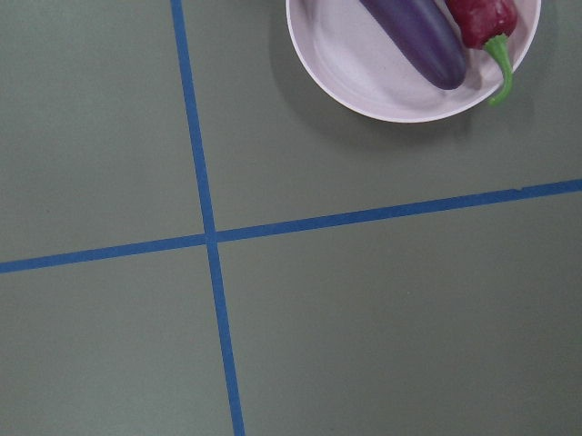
estimated 3D distance, the surface at (x=472, y=140) to the surface at (x=225, y=344) ... 28.0 centimeters
estimated 3D distance, the surface at (x=209, y=371) to the surface at (x=248, y=125) ... 22.5 centimeters
estimated 3D distance, the surface at (x=299, y=133) to the surface at (x=22, y=374) ... 34.8 centimeters
